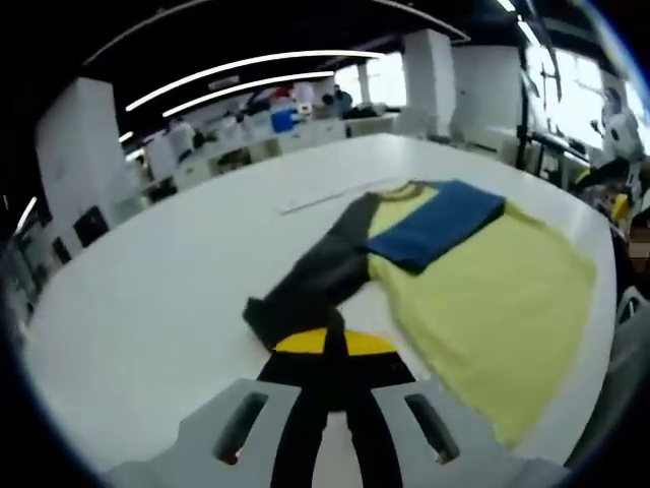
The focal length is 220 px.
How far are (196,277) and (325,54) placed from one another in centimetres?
595.9

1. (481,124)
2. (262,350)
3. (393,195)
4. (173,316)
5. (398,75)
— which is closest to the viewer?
(262,350)

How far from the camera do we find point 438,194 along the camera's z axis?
0.382 meters

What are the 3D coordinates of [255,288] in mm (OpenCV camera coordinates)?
(-97, 62, 252)

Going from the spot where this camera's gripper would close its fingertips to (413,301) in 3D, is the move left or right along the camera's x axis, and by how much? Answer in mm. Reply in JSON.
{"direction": "right", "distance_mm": 83}

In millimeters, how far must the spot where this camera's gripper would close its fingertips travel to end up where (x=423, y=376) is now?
97

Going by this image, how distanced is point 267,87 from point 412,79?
12.910 feet

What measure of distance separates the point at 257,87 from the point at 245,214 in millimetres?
6357

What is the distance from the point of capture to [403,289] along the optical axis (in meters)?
0.212

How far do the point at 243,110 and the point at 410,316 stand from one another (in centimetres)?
653.9

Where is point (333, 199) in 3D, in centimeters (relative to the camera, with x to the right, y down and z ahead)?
(0.1, -7.8, 43.2)

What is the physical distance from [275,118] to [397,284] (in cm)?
239.7

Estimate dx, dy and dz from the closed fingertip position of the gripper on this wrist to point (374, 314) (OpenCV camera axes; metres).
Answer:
(0.043, 0.024, 0.075)

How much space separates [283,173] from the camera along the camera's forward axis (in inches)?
25.90

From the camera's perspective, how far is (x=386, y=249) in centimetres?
26.1

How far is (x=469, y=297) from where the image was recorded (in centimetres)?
18.8

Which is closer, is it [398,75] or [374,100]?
[398,75]

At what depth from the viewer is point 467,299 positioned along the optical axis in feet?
0.613

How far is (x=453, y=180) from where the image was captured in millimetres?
436

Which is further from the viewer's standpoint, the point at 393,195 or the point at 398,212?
the point at 393,195

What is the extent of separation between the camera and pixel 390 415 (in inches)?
1.78

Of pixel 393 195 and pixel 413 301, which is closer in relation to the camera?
pixel 413 301

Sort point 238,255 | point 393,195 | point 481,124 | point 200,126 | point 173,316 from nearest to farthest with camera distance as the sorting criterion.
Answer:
point 173,316 < point 238,255 < point 393,195 < point 481,124 < point 200,126

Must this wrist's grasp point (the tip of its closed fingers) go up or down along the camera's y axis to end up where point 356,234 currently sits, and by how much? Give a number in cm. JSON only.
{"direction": "up", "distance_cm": 5.6}

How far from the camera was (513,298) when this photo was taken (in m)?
0.169

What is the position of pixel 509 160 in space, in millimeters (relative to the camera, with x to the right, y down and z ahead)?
(1657, -737, 1424)

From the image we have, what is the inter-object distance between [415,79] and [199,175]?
4.378 m
